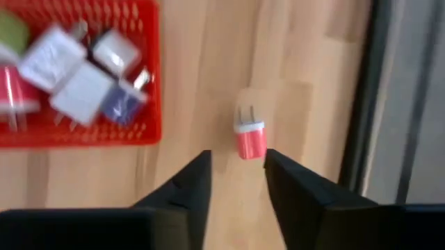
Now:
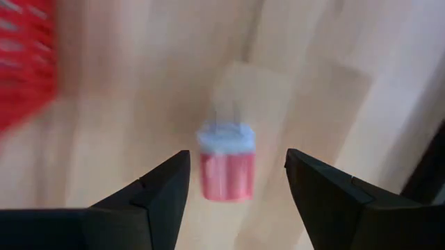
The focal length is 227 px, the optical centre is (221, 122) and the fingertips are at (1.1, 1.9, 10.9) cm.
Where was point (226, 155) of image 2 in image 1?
[250, 132]
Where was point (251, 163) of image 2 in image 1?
[264, 134]
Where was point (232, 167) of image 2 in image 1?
[255, 138]
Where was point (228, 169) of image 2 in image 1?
[253, 140]
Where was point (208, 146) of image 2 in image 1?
[240, 130]
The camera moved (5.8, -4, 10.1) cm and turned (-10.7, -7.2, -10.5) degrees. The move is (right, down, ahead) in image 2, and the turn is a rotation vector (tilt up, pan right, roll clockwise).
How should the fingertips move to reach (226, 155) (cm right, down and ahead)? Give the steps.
Same point in image 1: (250, 132)
Lens distortion: small
Without the rotation = (250, 132) rotated by (10.7, 7.2, 10.5) degrees = (281, 97)
Shift in y = 97 − 155 = -58 px
Pixels from centre = 97 − 122 = -25 px
Depth = (focal length × move down − pixels from centre × move ahead) ÷ shift = (227 × (-4) − (-25) × 10.1) ÷ (-58) = (-908 − (-252.5)) ÷ (-58) = -655.5 ÷ (-58) = 11.3 cm
Right of the camera = (x − centre x) × depth ÷ focal length = (226 − 221) × 11.3 ÷ 227 = 0.2 cm
Down from the camera = (y − centre y) × depth ÷ focal length = (155 − 122) × 11.3 ÷ 227 = 1.6 cm
From the fingertips = (right, down, depth) − fingertips = (0.2, 1.6, 11.3) − (1.1, 1.9, 10.9) = (-0.9, -0.3, 0.4) cm
Between the fingers? yes
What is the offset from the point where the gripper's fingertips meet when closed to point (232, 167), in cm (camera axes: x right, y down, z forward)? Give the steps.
Same point in image 1: (255, 138)
Lens distortion: small
Without the rotation = (255, 138) rotated by (10.7, 7.2, 10.5) degrees = (285, 104)
Shift in y = 104 − 167 = -63 px
Pixels from centre = 104 − 122 = -18 px
Depth = (focal length × move down − pixels from centre × move ahead) ÷ shift = (227 × (-4) − (-18) × 10.1) ÷ (-63) = (-908 − (-181.8)) ÷ (-63) = -726.2 ÷ (-63) = 11.5 cm
Right of the camera = (x − centre x) × depth ÷ focal length = (232 − 221) × 11.5 ÷ 227 = 0.6 cm
Down from the camera = (y − centre y) × depth ÷ focal length = (167 − 122) × 11.5 ÷ 227 = 2.3 cm
From the fingertips = (right, down, depth) − fingertips = (0.6, 2.3, 11.5) − (1.1, 1.9, 10.9) = (-0.5, 0.4, 0.6) cm
Between the fingers? yes
